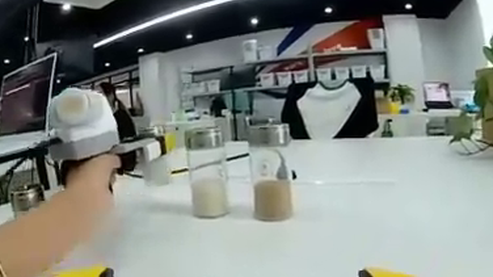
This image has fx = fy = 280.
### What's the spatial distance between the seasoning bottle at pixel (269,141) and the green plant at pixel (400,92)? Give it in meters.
3.06

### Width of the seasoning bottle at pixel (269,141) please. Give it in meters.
0.05

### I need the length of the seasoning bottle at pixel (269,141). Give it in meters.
0.12

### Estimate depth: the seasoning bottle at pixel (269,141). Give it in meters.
0.34

